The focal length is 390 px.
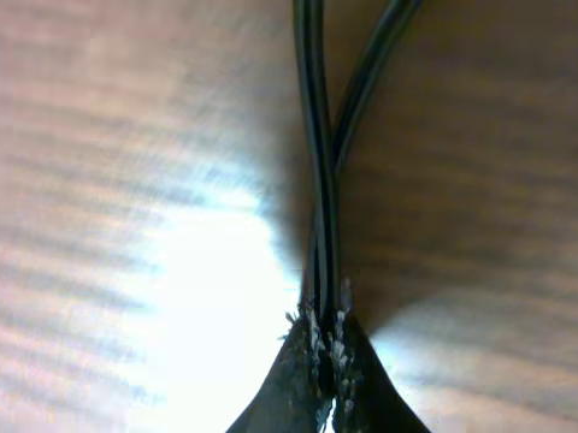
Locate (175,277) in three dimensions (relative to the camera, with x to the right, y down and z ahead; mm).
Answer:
(-28, 15, 99)

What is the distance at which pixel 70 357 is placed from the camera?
0.12 m

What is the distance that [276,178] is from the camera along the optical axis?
0.278 ft

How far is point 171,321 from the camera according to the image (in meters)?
0.10

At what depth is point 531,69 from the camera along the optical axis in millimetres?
68

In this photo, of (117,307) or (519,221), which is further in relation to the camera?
(117,307)

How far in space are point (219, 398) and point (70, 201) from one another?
6.6cm

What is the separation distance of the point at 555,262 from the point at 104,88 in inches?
4.06

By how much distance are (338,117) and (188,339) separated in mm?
70

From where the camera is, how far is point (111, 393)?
0.393ft

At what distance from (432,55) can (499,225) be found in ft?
0.12

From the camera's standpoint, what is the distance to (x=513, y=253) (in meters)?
0.08

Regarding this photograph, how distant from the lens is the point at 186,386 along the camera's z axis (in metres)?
0.11

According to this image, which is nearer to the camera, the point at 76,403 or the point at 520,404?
the point at 520,404

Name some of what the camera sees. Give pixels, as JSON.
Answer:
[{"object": "held black cable", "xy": [319, 158]}]

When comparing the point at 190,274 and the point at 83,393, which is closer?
the point at 190,274

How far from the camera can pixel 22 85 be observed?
3.43 inches

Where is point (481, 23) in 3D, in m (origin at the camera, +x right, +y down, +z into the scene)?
(0.034, -0.034, 0.067)
